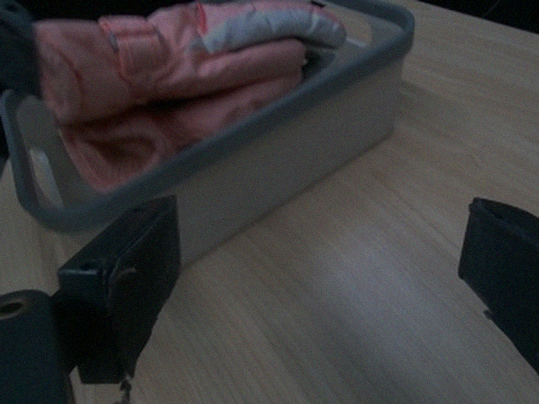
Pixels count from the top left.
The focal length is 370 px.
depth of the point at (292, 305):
0.219 metres.
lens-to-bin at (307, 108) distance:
0.214 metres.
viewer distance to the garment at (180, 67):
0.207 metres.
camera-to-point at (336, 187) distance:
0.273 metres.
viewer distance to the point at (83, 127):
0.205 metres.
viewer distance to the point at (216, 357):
0.208 metres.
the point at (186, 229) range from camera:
0.228 metres.
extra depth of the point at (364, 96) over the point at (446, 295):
0.040 metres.
